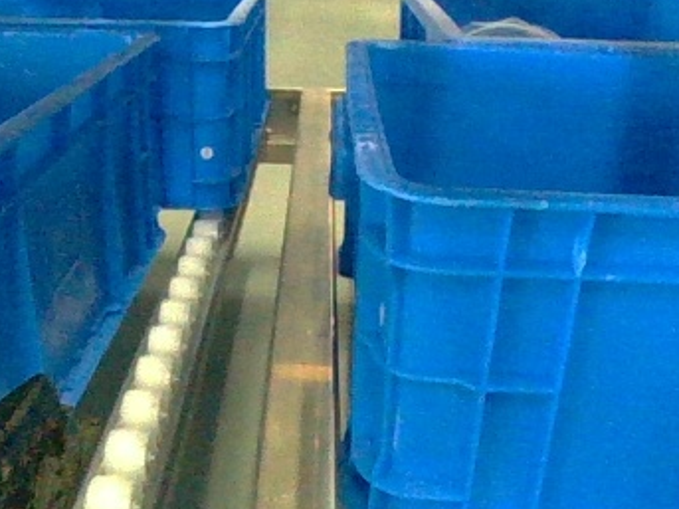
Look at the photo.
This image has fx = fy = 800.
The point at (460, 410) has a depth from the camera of 31.2 centimetres.
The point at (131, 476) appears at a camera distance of 40.4 centimetres.
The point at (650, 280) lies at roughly 28.3 centimetres from the camera.
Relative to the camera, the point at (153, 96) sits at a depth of 65.4 centimetres.
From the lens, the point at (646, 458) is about 32.0 centimetres away.
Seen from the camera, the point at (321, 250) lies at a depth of 67.0 centimetres.
